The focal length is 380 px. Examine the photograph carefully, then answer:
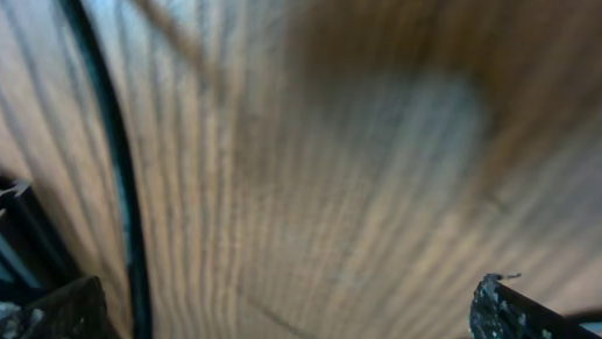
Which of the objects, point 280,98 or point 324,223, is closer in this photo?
point 280,98

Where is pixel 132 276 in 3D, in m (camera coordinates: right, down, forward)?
(-0.082, 0.052, 0.182)

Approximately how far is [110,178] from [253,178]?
0.177ft

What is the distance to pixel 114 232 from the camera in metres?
0.15

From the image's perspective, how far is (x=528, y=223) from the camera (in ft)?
0.34

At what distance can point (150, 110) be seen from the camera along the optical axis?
0.10 m

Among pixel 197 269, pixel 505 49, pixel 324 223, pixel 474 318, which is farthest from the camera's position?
pixel 197 269

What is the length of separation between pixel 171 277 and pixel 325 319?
0.07 metres

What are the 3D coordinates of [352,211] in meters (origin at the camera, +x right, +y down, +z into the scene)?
(0.015, 0.013, 0.114)

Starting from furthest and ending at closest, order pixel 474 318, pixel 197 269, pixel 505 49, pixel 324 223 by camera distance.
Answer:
pixel 197 269, pixel 324 223, pixel 474 318, pixel 505 49

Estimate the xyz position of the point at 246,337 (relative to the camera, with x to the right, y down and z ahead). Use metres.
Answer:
(-0.030, 0.091, 0.206)

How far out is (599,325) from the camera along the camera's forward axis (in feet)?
0.42

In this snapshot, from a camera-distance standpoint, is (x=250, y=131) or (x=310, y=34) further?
(x=250, y=131)

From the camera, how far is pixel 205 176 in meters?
0.12

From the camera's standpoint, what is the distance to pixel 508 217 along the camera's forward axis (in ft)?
0.34

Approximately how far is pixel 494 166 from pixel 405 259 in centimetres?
4.7

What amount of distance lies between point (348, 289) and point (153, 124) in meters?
0.09

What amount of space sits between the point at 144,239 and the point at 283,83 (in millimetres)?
101

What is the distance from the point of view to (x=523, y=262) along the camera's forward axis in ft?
0.38

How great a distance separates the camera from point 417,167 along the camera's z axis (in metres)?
0.10

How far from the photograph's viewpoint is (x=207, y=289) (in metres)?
0.17

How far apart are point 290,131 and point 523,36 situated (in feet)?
0.18
